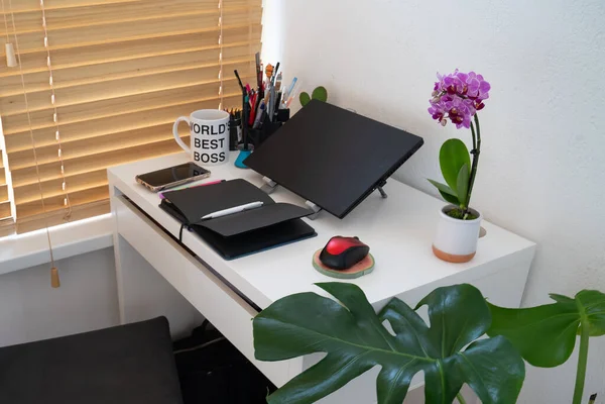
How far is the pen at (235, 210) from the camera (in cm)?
112.5
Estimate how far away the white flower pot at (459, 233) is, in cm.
101.1
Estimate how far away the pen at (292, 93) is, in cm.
157.4
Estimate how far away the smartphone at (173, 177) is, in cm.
128.8
